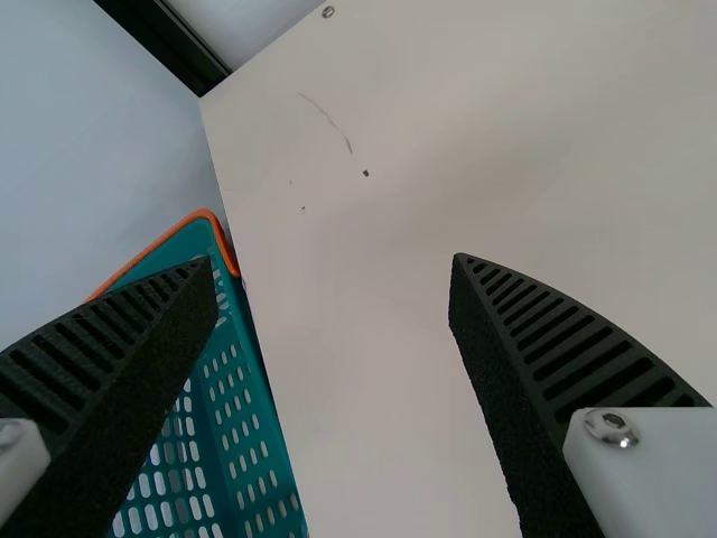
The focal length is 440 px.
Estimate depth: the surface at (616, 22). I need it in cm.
Approximately 29.0cm.

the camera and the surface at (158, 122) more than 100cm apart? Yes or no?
no

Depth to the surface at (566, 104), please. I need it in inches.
Around 11.2in.

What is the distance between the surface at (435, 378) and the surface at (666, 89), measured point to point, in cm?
Roughly 22.2cm in a straight line.

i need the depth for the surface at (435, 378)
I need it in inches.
10.2in from the camera.

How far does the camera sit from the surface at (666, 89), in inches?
Around 10.3in.

